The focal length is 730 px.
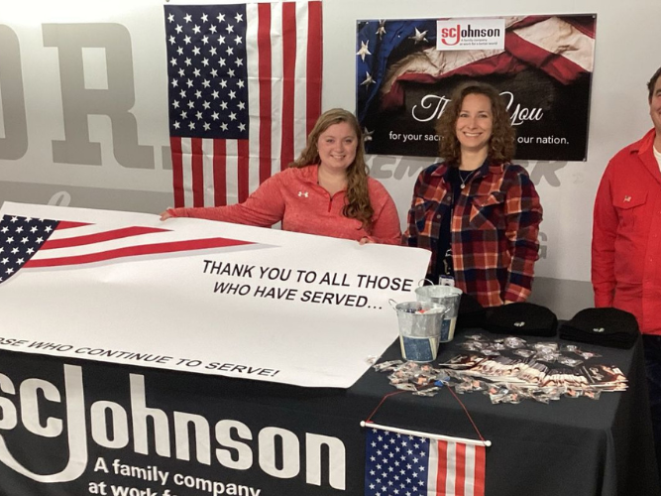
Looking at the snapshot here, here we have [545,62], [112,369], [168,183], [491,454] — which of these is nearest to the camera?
[491,454]

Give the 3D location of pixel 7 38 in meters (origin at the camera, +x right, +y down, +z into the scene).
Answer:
(-1.65, -1.07, 3.78)

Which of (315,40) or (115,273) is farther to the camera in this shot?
(315,40)

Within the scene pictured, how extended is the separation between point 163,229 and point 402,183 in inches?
44.1

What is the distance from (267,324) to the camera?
2.24 metres

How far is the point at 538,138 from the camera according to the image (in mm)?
2981

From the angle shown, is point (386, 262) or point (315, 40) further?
point (315, 40)

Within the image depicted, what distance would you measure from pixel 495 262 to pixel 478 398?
0.76 meters

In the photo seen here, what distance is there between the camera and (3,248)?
279cm

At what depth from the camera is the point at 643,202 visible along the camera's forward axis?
91.5 inches

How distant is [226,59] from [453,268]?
5.30 feet

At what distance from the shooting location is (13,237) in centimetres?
281

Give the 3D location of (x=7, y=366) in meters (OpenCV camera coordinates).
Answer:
(-0.94, 0.34, 2.14)

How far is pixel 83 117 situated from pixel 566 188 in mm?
2360

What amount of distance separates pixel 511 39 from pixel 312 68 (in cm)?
88

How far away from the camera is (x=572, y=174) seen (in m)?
2.97

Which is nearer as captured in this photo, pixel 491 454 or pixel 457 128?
pixel 491 454

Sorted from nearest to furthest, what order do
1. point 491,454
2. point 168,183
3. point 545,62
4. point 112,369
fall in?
1. point 491,454
2. point 112,369
3. point 545,62
4. point 168,183

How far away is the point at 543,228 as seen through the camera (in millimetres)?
3085

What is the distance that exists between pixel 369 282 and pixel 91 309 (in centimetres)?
91

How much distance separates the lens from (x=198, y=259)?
2.56 metres

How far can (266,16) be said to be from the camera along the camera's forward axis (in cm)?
330

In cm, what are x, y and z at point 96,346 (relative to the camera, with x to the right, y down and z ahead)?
(-67, 28, 210)
